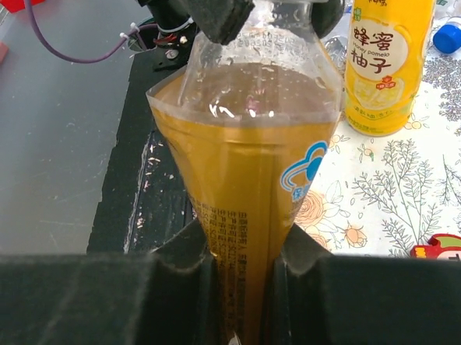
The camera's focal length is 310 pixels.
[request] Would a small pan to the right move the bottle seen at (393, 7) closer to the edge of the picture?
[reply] No
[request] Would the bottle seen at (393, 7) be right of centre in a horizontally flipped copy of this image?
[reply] No
